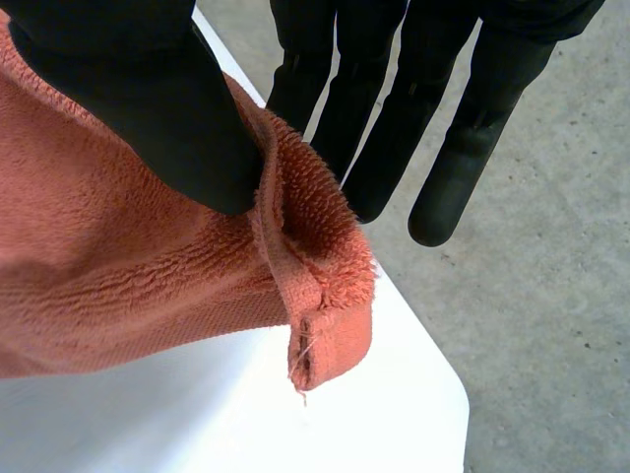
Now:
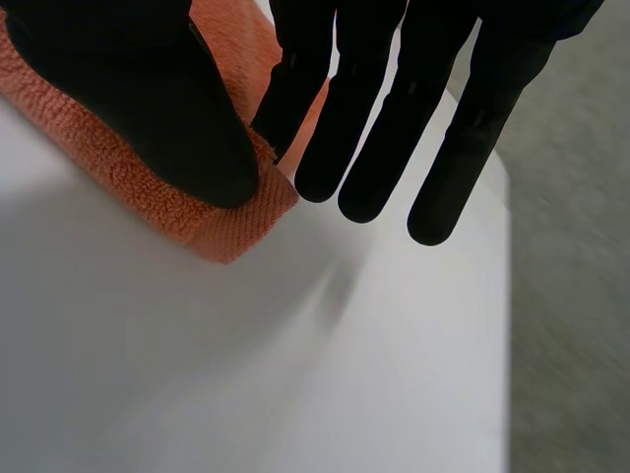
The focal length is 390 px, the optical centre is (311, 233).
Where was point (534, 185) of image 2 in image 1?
[495, 415]
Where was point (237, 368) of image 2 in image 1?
out of view
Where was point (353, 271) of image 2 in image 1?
out of view
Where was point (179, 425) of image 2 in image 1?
out of view
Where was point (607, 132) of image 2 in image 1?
[551, 388]
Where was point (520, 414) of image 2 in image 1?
out of view
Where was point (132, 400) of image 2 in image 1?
out of view
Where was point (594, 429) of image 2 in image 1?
out of view
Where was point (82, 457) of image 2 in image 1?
out of view
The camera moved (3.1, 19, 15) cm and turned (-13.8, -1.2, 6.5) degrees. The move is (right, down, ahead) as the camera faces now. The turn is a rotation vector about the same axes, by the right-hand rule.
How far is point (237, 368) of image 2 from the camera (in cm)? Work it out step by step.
In image 1: out of view, so can't triangulate
Depth by eye ≈ 13.2 cm
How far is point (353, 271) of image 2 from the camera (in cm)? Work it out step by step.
In image 1: out of view, so can't triangulate
Depth by eye ≈ 19.8 cm
